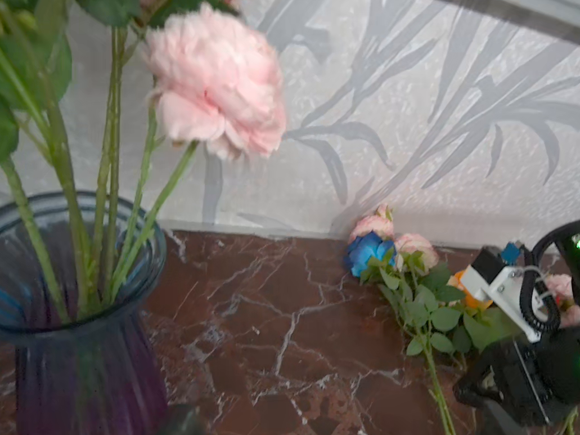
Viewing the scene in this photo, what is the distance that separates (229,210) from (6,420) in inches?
13.05

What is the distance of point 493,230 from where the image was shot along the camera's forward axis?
68.9 centimetres

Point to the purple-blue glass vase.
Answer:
[80,375]

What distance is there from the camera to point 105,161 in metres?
0.23

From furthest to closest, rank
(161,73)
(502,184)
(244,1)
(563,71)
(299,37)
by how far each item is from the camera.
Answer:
(502,184)
(563,71)
(299,37)
(244,1)
(161,73)

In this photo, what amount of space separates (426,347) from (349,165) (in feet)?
0.88

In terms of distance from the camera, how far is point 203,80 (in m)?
0.17

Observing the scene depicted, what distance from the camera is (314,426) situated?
39.8cm

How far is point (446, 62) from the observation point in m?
0.49

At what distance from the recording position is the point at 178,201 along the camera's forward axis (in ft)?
1.93

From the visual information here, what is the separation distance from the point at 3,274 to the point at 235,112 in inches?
6.42

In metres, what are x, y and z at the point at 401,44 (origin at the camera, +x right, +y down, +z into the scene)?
(0.146, -0.209, 0.470)

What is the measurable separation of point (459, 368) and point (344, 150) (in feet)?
1.06

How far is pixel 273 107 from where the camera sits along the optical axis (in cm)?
18.6

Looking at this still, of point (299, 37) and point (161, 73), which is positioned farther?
point (299, 37)

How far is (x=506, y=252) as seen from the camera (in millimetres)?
350

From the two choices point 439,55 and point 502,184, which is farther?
point 502,184

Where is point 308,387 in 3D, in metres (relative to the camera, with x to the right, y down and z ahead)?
(0.023, 0.177, 0.428)
